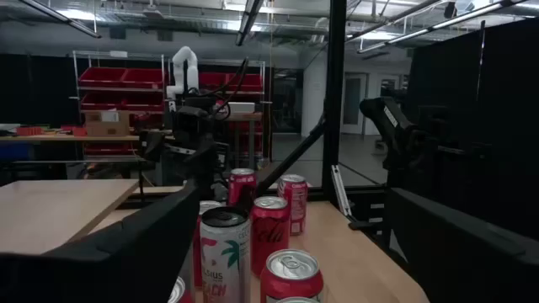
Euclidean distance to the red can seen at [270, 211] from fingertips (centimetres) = 32.5
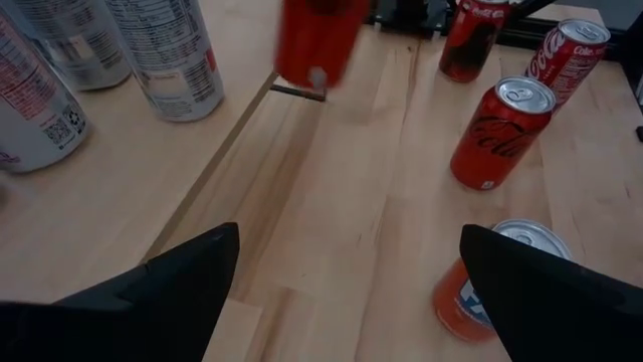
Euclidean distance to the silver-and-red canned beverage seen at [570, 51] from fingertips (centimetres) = 41.8
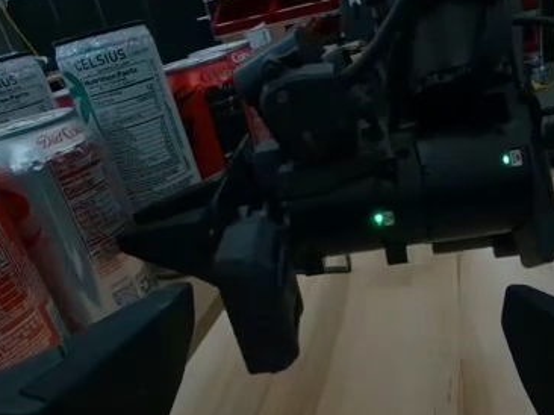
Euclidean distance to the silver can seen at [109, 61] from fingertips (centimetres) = 23.6
